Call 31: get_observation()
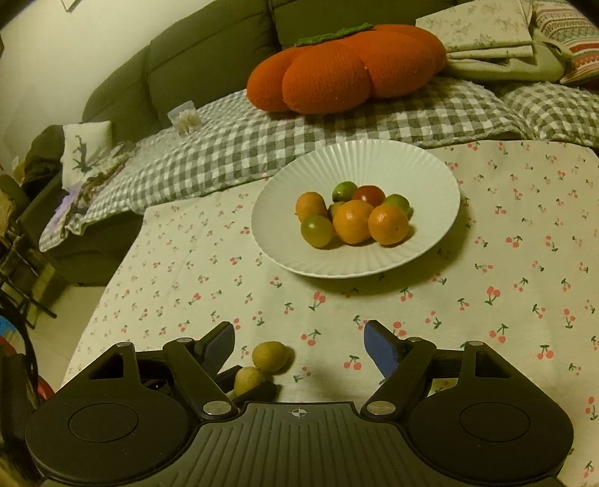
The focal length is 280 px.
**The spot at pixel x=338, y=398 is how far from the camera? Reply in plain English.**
The camera is 7.2 inches from the spot at pixel x=338, y=398.

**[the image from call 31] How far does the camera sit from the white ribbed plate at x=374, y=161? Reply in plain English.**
Roughly 12.3 inches.

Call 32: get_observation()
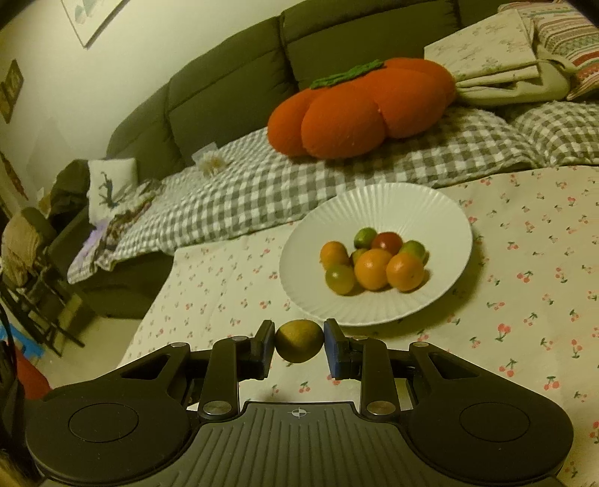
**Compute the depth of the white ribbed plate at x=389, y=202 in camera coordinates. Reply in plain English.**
13.3 inches.

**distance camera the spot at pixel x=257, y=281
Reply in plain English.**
It's roughly 15.3 inches from the lens.

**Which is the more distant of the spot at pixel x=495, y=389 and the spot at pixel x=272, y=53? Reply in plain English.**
the spot at pixel x=272, y=53

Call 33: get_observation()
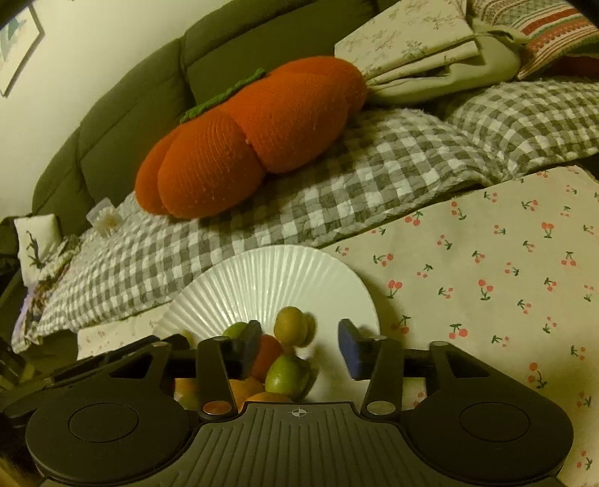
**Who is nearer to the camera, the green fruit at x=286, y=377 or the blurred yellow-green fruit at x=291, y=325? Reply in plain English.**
The green fruit is closest.

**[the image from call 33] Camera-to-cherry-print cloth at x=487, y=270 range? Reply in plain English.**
The depth is 7.3 inches.

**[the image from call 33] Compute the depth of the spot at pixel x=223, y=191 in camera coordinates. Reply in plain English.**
10.9 inches from the camera.

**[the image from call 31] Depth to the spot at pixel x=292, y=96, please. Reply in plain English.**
Close to 13.7 inches.

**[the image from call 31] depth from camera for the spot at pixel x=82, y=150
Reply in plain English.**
About 37.2 inches from the camera.

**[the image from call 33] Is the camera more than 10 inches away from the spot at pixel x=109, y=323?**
yes

